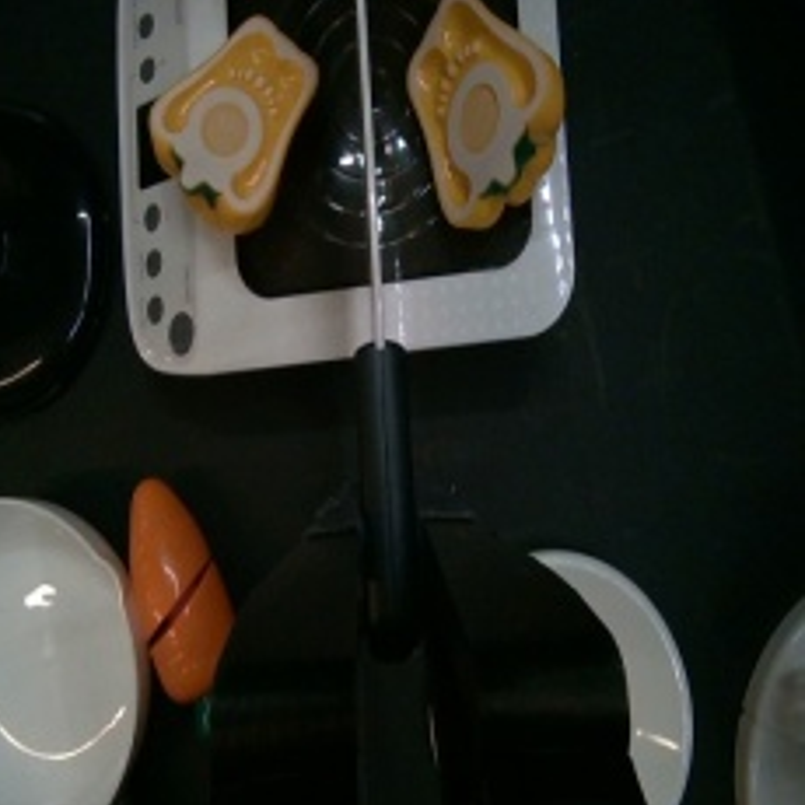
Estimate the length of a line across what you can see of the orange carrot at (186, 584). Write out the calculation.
Real size ≈ 3.3 cm
Endpoints: (133, 598), (218, 577)
Size in pixels = √((218 − 133)² + (598 − 577)²) = 88 px
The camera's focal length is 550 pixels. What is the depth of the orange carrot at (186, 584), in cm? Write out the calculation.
Depth = focal length × real size ÷ size in pixels = 550 × 3.3 ÷ 88 = 20.6 cm
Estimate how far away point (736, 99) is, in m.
0.22
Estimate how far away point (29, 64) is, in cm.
25.1
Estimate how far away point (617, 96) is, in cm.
22.8
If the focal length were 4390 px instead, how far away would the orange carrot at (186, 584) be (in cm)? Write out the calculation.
Depth = focal length × real size ÷ size in pixels = 4390 × 3.3 ÷ 88 = 164.6 cm
